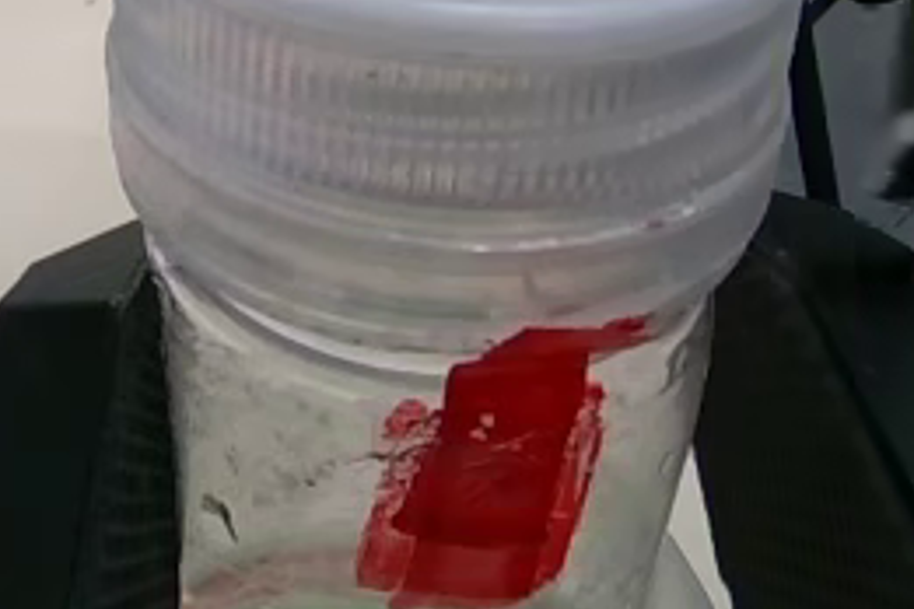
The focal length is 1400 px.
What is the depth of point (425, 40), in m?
0.06
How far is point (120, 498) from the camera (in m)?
0.07
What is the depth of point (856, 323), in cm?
7.0
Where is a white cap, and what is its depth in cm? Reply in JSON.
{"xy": [453, 36], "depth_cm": 5.9}
